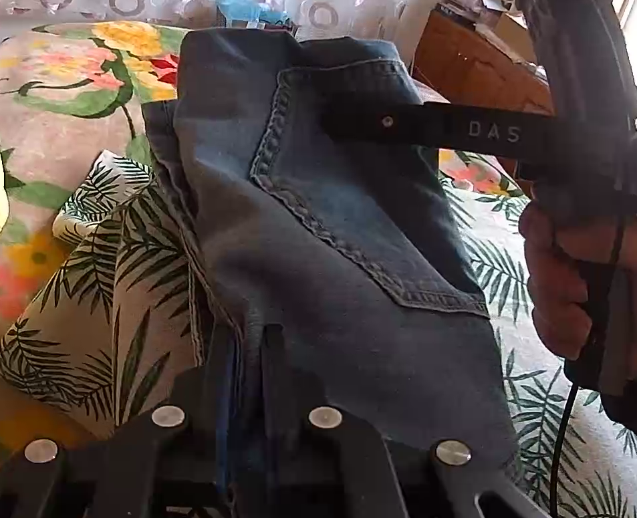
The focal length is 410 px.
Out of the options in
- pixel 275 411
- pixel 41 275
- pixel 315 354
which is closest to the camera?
pixel 275 411

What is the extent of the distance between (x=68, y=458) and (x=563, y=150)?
189mm

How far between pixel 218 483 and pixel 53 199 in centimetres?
51.3

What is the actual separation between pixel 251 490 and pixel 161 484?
4.5cm

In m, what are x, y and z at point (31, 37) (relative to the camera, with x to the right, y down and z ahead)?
(-0.683, -0.549, 0.734)

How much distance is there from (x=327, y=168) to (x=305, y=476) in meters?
0.14

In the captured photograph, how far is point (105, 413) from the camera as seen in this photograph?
293mm

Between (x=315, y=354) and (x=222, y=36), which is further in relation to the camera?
(x=222, y=36)

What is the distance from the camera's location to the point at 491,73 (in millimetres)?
1660

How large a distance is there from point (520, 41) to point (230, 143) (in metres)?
1.92

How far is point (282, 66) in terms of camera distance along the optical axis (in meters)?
0.20

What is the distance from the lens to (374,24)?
1.85m

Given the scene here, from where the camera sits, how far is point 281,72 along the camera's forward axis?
0.20 meters

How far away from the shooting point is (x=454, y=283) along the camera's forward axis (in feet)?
0.61

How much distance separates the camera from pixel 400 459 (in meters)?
0.07

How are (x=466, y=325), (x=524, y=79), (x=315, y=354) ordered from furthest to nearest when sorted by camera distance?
(x=524, y=79), (x=466, y=325), (x=315, y=354)

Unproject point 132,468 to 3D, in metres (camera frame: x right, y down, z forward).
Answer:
(-0.030, 0.037, 0.060)

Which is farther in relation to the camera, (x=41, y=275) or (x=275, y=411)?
(x=41, y=275)

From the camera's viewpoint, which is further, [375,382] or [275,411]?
[375,382]

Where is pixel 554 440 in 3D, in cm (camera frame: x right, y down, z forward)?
(14.6, 10.8, 20.4)

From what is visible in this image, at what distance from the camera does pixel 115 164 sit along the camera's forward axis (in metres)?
0.53

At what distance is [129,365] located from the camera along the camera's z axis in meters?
0.16

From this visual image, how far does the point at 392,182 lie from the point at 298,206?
0.06m
